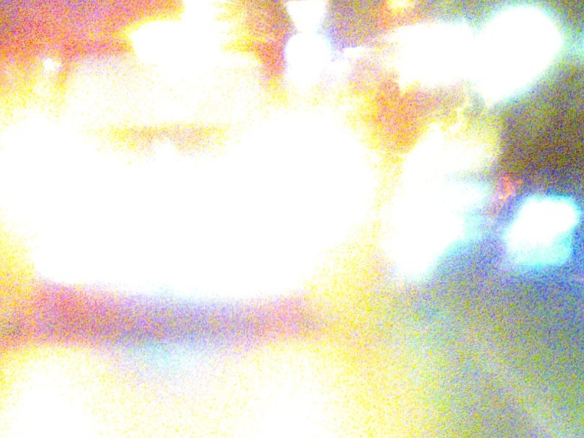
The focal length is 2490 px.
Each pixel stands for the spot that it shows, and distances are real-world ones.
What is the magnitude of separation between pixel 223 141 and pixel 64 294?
55.5 inches

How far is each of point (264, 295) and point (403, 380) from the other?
283 centimetres

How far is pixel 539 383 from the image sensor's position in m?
13.2

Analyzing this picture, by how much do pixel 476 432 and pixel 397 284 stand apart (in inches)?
359

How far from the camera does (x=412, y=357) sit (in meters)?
14.4

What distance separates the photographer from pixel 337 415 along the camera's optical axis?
1198 centimetres

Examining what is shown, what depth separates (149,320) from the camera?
52.2 ft

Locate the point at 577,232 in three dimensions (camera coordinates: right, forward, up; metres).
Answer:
(1.72, 15.08, -0.08)

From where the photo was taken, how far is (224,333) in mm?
16024

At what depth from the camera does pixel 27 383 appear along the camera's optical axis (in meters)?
13.4

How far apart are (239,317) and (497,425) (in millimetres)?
4510

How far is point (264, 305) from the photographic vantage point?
15992 mm

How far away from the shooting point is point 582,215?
15.1 m

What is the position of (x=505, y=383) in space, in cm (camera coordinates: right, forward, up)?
(114, 1334, -87)

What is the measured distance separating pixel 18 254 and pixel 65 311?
1.70 ft

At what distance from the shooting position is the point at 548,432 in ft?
37.4

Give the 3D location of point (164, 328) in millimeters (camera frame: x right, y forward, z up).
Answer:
(-819, 15974, -700)
